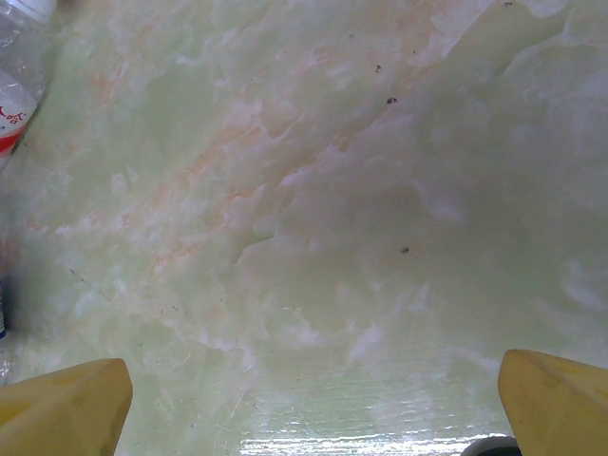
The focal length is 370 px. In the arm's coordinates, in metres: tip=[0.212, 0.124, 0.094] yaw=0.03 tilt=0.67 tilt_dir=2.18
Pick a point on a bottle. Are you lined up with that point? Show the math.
Bottle: pixel (24, 18)
Spot straight below the gripper: (385, 325)
Gap right in the image ≈ -0.225 m
Gap up in the image ≈ 0.198 m
Image right, in the arm's axes = (cos(yaw), sin(yaw)) = (cos(0.03), sin(0.03)) = (1.000, 0.030)
Image up, in the arm's axes = (-sin(yaw), cos(yaw)) = (-0.030, 1.000)
Move = gap right * image right + gap up * image up = -0.225 * (1.000, 0.030) + 0.198 * (-0.030, 1.000) = (-0.231, 0.191) m
Target = tip + move = (0.212, 0.124) + (-0.231, 0.191) = (-0.019, 0.315) m
Length of the move = sqrt((-0.231)^2 + 0.191^2) = 0.300 m
Lined up (within 0.02 m)? 0.300 >= 0.02, so no
